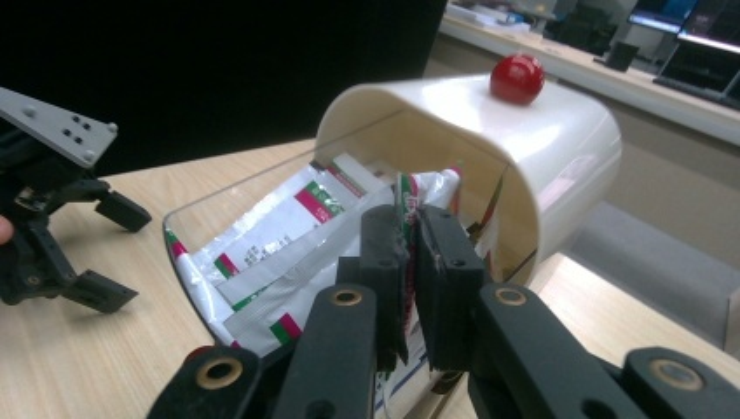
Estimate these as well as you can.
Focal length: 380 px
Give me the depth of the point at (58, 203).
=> Roughly 0.290 m
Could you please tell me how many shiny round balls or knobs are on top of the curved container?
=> Just one
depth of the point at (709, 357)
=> Roughly 0.383 m
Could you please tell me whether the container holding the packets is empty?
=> No, there are several packets inside it.
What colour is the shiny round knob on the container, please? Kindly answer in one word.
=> Red
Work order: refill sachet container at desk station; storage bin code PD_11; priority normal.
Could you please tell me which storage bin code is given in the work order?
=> PD_11
